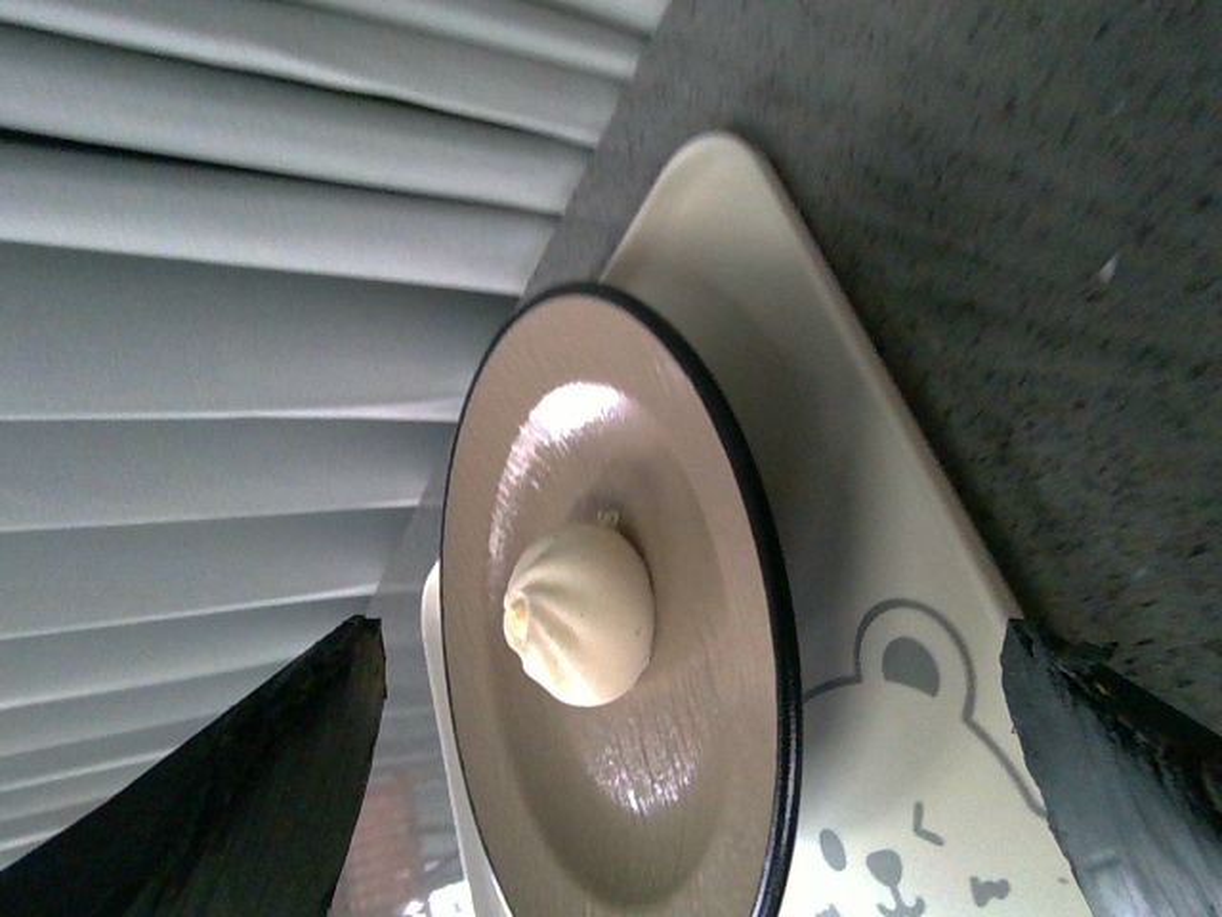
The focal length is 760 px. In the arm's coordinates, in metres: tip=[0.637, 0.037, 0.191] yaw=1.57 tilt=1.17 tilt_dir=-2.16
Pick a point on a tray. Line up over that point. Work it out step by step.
Tray: pixel (841, 554)
Where the gripper would land: (1094, 596)
Error right in the image ≈ -0.061 m
Error up in the image ≈ 0.003 m
Image right, in the arm's axes = (cos(yaw), sin(yaw)) = (cos(1.57), sin(1.57)) = (0.001, 1.000)
Image up, in the arm's axes = (-sin(yaw), cos(yaw)) = (-1.000, 0.001)
Move = error right × image right + error up × image up = -0.061 × (0.001, 1.000) + 0.003 × (-1.000, 0.001) = (-0.003, -0.061) m
Goal = tip + move = (0.637, 0.037) + (-0.003, -0.061) = (0.634, -0.024) m
Distance to move = √((-0.003)² + (-0.061)²) = 0.061 m
Lined up already (within 0.02 m)? 0.061 ≥ 0.02, so no
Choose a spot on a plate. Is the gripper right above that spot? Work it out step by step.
Plate: pixel (650, 805)
Where the gripper would land: (1094, 596)
Error right in the image ≈ -0.118 m
Error up in the image ≈ -0.080 m
Image right, in the arm's axes = (cos(yaw), sin(yaw)) = (cos(1.57), sin(1.57)) = (0.001, 1.000)
Image up, in the arm's axes = (-sin(yaw), cos(yaw)) = (-1.000, 0.001)
Move = error right × image right + error up × image up = -0.118 × (0.001, 1.000) + (-0.080) × (-1.000, 0.001) = (0.080, -0.118) m
Goal = tip + move = (0.637, 0.037) + (0.080, -0.118) = (0.717, -0.081) m
Distance to move = √(0.080² + (-0.118)²) = 0.143 m
Lined up (within 0.02 m)? 0.143 ≥ 0.02, so no
